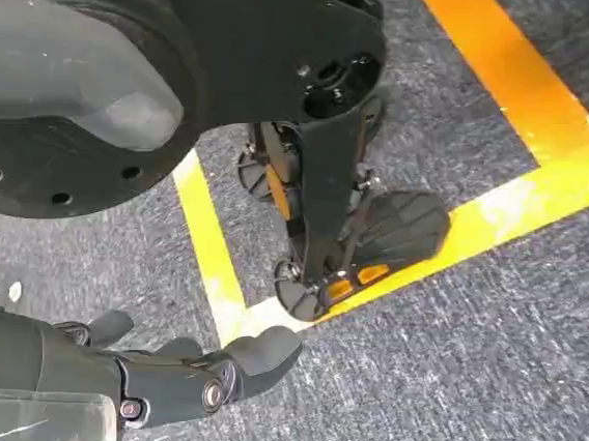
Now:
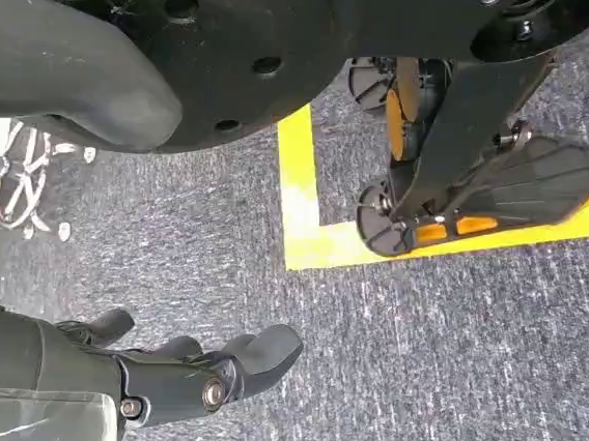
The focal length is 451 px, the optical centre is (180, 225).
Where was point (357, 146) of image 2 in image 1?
[260, 231]
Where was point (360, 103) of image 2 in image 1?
[253, 193]
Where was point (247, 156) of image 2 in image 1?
[167, 261]
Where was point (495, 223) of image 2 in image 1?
[386, 268]
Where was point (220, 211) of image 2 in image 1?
[152, 318]
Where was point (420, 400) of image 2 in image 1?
out of view
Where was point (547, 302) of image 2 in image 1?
[449, 326]
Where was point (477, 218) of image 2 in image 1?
[372, 268]
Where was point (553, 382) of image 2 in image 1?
[479, 397]
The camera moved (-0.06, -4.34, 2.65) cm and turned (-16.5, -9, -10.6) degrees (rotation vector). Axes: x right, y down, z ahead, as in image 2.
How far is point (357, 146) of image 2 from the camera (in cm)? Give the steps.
Same point in image 1: (260, 231)
Lens distortion: small
Without the rotation = (260, 231) rotated by (16.5, 9, 10.6) degrees = (350, 119)
Disparity in y = 119 - 146 = -27 px
Pixels from centre = 119 - 225 = -106 px
Depth = (focal length * move down - pixels from centre * move ahead) / disparity = (451 * (-4.34) - (-106) * 2.65) / (-27) = (-1957.34 - (-280.9)) / (-27) = -1676.44 / (-27) = 62.1 cm
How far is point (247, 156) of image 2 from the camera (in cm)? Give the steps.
Same point in image 1: (167, 261)
Lens distortion: small
Without the rotation = (167, 261) rotated by (16.5, 9, 10.6) degrees = (244, 134)
Disparity in y = 134 - 156 = -22 px
Pixels from centre = 134 - 225 = -91 px
Depth = (focal length * move down - pixels from centre * move ahead) / disparity = (451 * (-4.34) - (-91) * 2.65) / (-22) = (-1957.34 - (-241.15)) / (-22) = -1716.19 / (-22) = 78.0 cm
